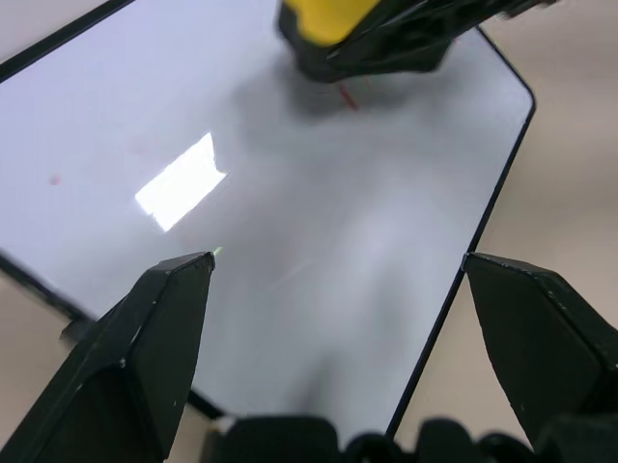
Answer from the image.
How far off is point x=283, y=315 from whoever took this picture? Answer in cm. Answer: 14.8 cm
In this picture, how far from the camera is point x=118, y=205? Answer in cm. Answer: 13.4 cm
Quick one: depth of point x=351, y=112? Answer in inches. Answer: 7.4 in
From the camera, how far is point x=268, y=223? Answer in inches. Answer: 6.1 in
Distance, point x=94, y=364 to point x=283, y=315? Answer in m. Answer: 0.093 m
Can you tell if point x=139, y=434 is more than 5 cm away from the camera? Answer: yes
